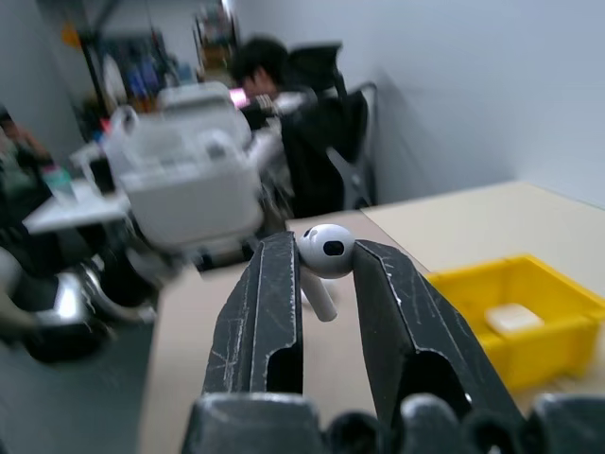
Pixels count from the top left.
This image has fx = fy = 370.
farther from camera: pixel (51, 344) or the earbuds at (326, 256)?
pixel (51, 344)
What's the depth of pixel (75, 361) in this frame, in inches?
13.0 in
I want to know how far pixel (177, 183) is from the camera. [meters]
0.157 m
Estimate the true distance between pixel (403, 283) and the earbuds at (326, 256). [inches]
1.1 in
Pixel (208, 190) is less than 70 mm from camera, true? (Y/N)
N
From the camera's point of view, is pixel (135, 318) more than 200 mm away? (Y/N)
Y
